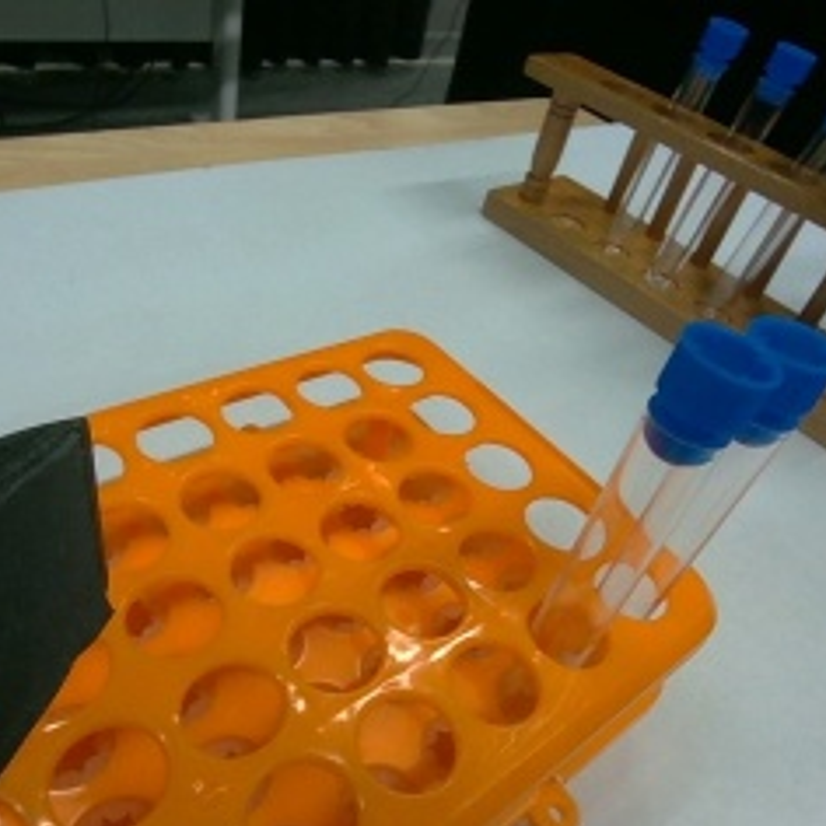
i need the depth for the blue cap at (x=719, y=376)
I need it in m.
about 0.112 m
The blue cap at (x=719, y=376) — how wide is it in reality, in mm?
about 15 mm
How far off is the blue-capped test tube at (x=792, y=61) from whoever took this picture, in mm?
about 300 mm
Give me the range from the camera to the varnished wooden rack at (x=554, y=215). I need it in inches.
about 15.9 in
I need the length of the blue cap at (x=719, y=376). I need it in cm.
about 2.3 cm
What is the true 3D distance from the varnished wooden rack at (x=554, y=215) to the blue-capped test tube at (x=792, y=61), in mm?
about 132 mm
